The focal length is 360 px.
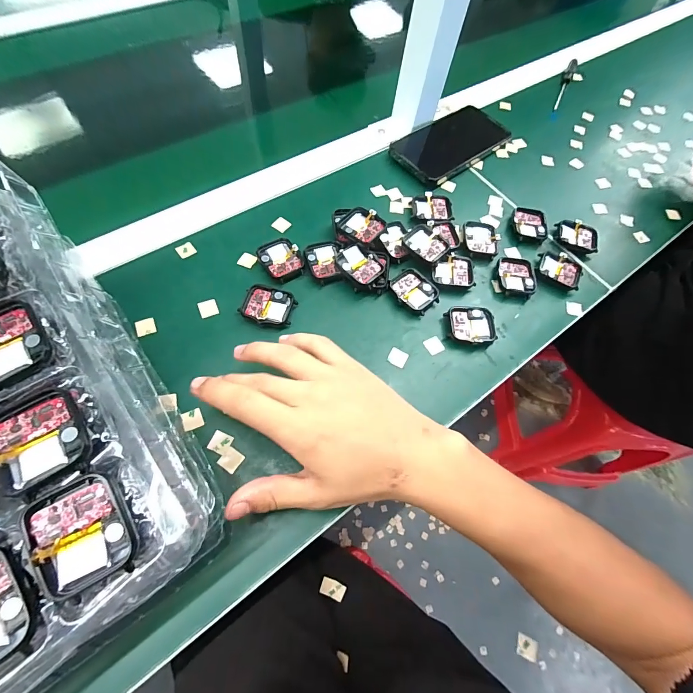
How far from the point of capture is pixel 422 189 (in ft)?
1.337

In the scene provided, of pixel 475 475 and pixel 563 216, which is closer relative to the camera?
pixel 475 475

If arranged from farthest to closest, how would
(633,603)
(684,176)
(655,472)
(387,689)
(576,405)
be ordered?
(655,472) → (576,405) → (684,176) → (387,689) → (633,603)

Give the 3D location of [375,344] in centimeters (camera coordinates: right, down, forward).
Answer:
(2.7, -0.2, 32.8)

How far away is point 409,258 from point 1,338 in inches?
12.46

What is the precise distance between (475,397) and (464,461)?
0.081 metres

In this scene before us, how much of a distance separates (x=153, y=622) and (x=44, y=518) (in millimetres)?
132

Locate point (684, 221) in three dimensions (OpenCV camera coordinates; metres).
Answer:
(0.416, -0.155, 0.439)

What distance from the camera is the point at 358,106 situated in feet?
3.037

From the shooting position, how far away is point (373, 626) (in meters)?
0.355

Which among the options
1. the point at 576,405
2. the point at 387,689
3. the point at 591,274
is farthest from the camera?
the point at 576,405

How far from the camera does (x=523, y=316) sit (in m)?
0.355

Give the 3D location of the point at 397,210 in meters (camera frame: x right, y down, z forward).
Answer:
(0.058, -0.153, 0.401)

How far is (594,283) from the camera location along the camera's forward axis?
0.382 metres

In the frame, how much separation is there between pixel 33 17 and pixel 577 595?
109.1 centimetres

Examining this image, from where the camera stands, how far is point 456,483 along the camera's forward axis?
23.9cm

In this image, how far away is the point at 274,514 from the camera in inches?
10.42

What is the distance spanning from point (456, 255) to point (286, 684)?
41.8 cm

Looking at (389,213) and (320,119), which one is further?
(320,119)

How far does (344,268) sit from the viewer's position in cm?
33.7

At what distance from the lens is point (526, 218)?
402 mm

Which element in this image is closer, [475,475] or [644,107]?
[475,475]

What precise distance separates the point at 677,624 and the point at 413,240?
0.351 meters
